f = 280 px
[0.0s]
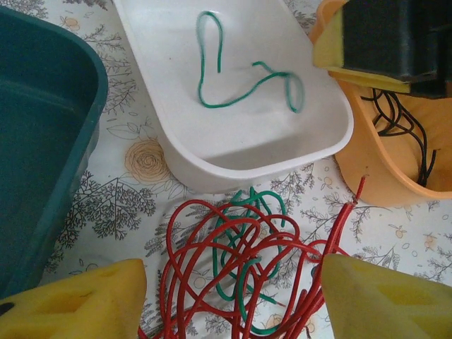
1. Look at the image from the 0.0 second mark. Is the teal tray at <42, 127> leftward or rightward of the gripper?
Left
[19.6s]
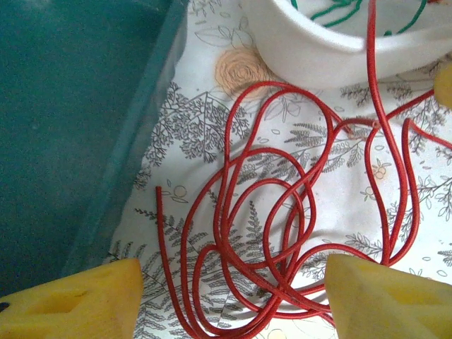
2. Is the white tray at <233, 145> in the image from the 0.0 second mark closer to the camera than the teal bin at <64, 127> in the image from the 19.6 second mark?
No
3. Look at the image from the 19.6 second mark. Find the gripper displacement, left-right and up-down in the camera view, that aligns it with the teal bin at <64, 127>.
10.2 centimeters left, 2.3 centimeters up
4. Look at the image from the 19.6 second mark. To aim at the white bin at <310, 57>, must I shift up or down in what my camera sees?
Up
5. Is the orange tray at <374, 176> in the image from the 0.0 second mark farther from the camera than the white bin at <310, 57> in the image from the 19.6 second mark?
Yes
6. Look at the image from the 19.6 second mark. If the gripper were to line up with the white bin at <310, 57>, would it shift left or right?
Right
